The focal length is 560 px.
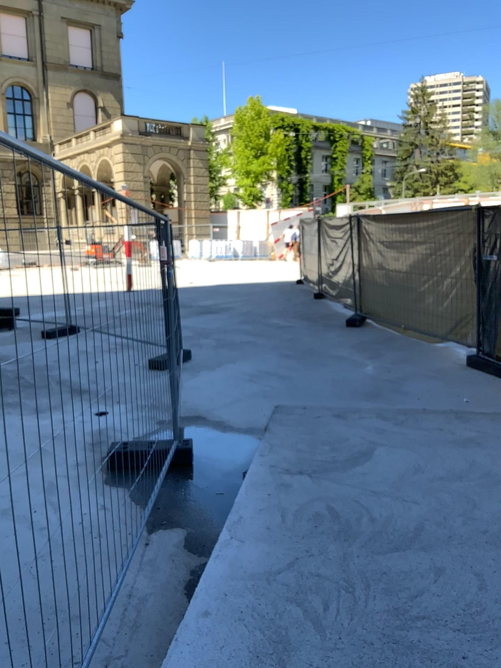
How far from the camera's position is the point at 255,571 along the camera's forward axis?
2705 millimetres

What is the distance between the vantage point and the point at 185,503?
3838mm

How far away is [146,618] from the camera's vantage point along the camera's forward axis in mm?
2664

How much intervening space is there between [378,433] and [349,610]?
2.49 meters

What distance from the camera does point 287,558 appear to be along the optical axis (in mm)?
2816

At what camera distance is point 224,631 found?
226 cm

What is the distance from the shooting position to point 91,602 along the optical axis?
8.91ft

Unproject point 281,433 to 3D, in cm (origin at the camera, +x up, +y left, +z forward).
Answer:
(-87, -26, 486)

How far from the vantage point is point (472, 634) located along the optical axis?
2.25 meters

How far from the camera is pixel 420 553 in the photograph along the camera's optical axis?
2.85m

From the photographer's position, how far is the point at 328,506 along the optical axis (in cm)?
341

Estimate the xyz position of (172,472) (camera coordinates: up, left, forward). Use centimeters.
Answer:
(-108, 61, 433)

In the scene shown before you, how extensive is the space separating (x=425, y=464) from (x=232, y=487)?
1407mm

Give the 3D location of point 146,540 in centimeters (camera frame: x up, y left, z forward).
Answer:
(-125, 63, 338)
